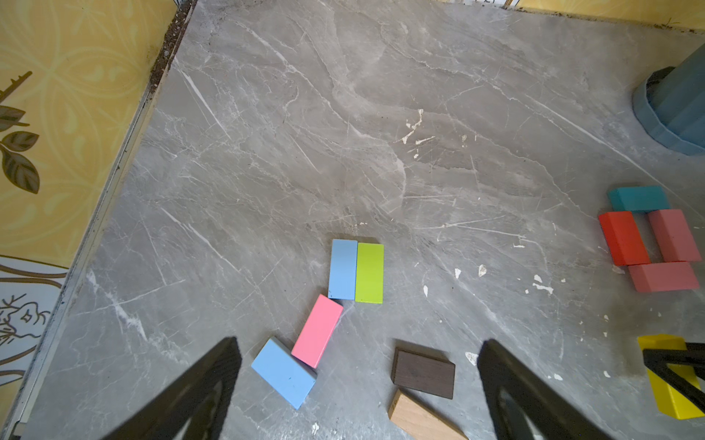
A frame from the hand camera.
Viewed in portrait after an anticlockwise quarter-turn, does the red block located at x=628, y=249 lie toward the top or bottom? top
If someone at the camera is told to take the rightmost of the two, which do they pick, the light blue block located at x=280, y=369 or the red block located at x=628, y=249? the red block
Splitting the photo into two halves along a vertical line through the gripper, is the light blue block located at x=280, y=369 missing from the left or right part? right
